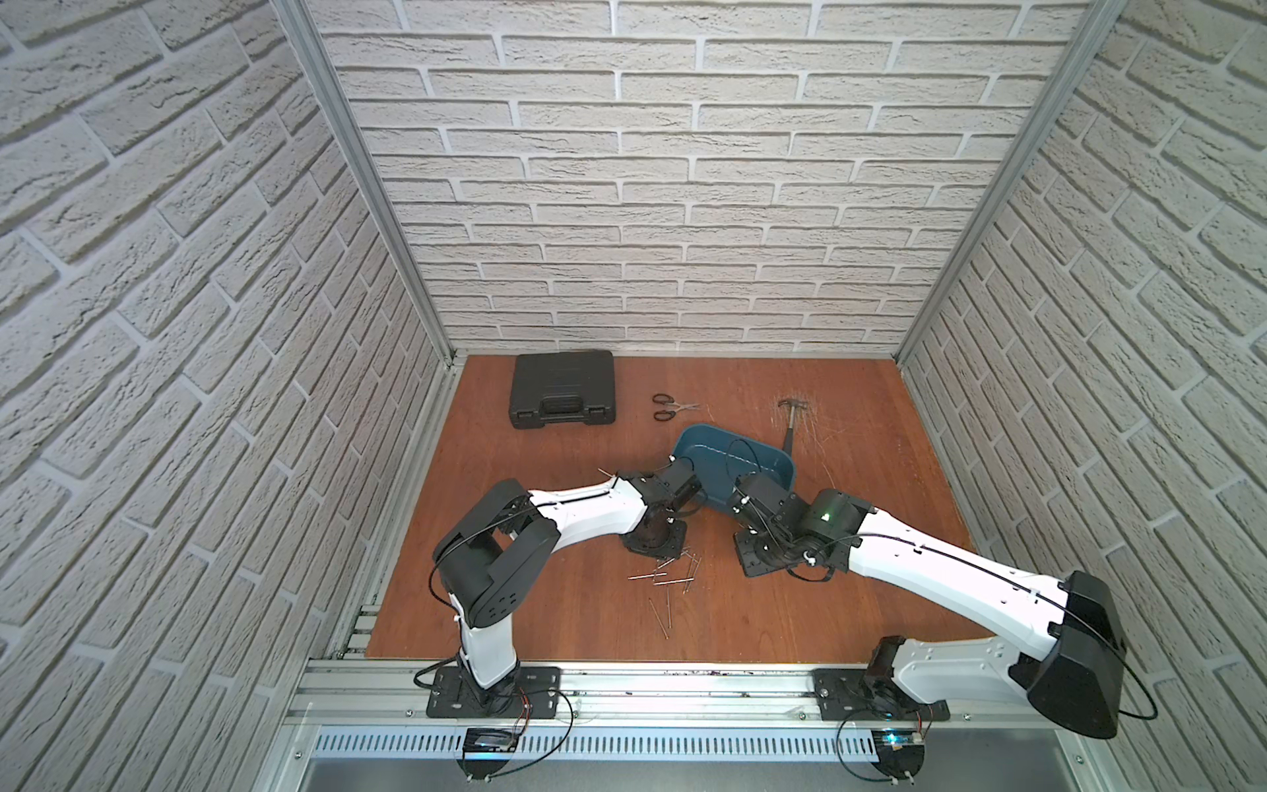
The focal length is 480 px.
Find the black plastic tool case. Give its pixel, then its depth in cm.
(549, 387), 110.5 cm
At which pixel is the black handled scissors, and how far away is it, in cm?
(662, 414), 111.1 cm
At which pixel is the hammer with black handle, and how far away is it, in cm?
(794, 405), 112.2 cm
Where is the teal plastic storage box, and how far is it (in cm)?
(718, 459), 104.1 cm
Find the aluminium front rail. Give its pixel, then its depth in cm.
(623, 699), 76.4 cm
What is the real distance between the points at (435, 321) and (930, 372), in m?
1.210
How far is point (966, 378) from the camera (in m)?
1.024
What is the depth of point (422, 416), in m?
1.154
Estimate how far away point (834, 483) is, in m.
1.004
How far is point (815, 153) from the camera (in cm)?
87.9
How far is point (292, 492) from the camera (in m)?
0.732
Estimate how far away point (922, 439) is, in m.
1.085
